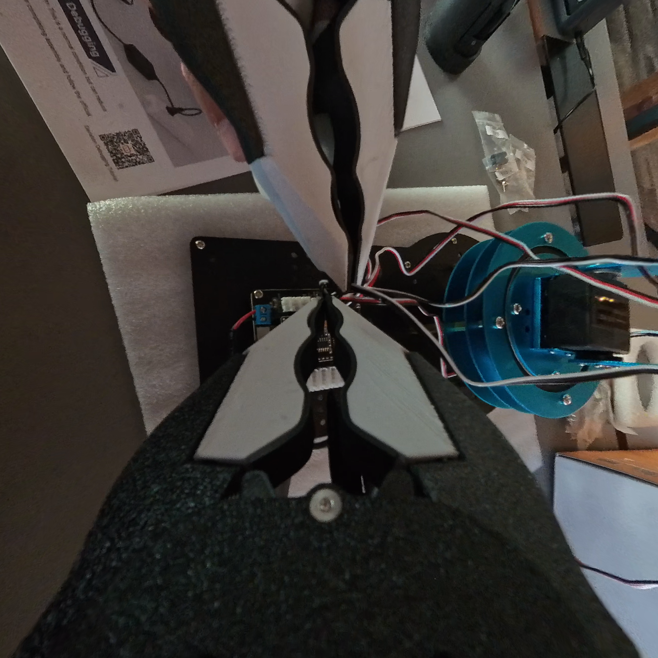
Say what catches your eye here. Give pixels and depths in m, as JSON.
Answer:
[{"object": "circuit board", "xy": [270, 302], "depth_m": 0.159}, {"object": "turntable", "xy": [498, 320], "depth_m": 0.151}, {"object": "printed paper sheet", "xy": [89, 107], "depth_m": 0.154}, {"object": "white foam sheet", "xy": [142, 249], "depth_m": 0.158}, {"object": "black base plate", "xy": [220, 270], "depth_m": 0.166}]

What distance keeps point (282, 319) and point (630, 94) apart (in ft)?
9.02

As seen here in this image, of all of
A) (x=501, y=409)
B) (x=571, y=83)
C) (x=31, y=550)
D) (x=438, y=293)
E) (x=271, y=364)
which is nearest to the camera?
(x=271, y=364)

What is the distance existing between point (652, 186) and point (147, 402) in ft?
10.50

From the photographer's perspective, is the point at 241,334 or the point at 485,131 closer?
the point at 241,334

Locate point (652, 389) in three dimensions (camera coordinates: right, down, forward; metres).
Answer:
(0.441, 0.082, 0.377)

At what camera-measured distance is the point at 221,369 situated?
0.09m

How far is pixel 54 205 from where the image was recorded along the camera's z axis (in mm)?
146

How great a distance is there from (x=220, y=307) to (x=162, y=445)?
4.28 inches

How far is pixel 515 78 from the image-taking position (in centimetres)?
30.3

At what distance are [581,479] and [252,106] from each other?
1.259ft

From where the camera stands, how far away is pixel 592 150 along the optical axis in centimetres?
35.5

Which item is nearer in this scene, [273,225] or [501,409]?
[273,225]

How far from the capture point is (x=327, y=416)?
0.19 meters

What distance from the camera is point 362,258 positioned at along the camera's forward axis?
0.411 ft

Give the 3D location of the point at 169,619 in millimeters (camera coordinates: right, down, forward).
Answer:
(-23, 41, 39)

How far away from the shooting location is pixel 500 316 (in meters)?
0.15

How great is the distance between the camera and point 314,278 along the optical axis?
0.19m
